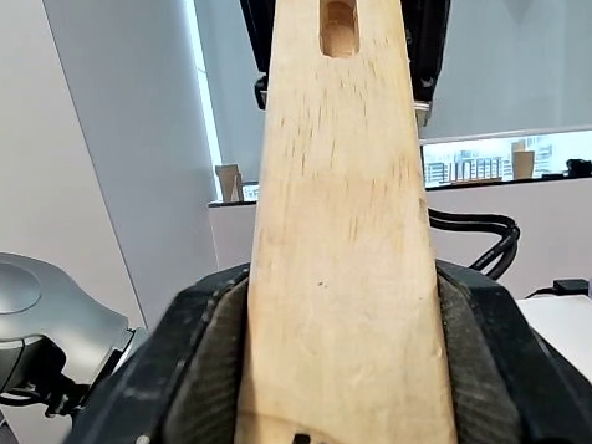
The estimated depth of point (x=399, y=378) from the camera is 6.7 cm.
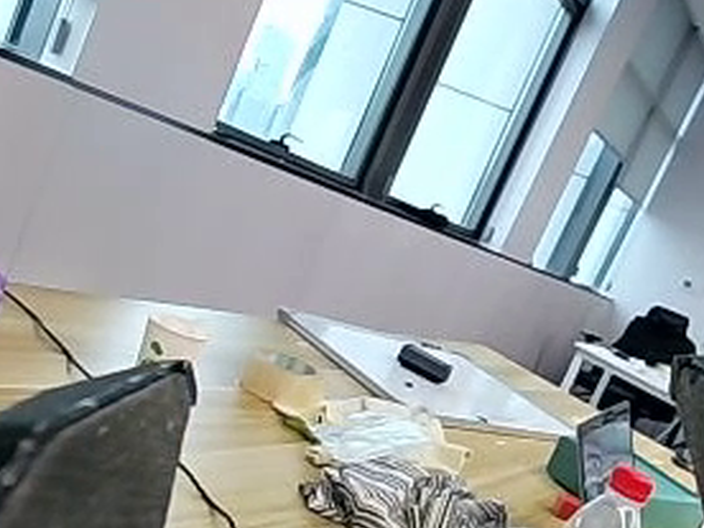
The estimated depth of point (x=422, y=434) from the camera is 108.4 cm.
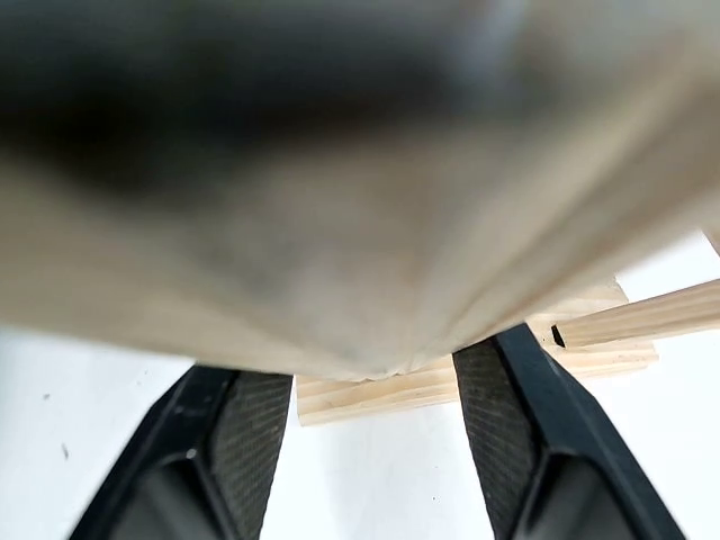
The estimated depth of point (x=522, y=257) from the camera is 6.0 cm.
